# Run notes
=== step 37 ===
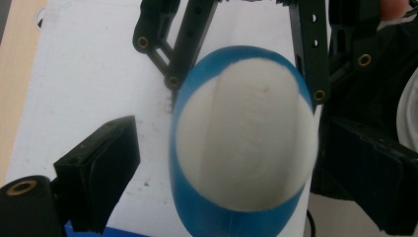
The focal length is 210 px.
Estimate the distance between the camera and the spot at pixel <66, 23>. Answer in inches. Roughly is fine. 15 inches.
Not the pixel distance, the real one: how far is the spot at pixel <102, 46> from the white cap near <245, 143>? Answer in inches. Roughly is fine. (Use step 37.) 16 inches.
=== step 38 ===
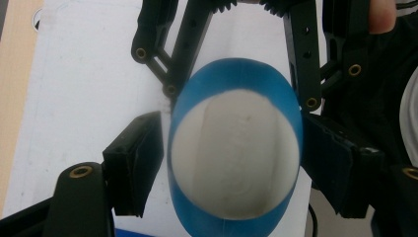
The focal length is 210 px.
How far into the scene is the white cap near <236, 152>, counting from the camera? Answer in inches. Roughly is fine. 2 inches.
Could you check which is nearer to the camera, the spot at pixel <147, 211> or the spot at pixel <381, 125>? The spot at pixel <147, 211>.
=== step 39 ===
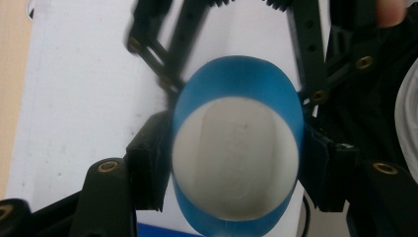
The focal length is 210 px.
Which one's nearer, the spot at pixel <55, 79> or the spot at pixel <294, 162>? The spot at pixel <294, 162>.
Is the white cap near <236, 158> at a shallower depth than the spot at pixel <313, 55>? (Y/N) Y.
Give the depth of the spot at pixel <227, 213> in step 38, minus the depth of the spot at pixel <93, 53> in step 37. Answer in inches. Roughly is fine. -13 inches.
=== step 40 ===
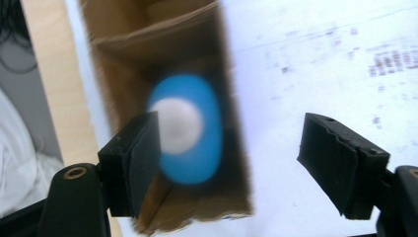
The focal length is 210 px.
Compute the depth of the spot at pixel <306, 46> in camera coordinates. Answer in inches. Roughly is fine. 12 inches.
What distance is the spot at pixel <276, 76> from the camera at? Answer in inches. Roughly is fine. 12 inches.
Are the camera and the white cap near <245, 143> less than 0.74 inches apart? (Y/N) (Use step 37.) N.
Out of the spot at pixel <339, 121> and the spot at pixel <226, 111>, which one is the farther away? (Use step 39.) The spot at pixel <339, 121>.
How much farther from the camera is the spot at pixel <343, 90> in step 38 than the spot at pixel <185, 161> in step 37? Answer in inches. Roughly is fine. 15 inches.
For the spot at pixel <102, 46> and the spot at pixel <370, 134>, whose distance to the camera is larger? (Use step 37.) The spot at pixel <102, 46>.
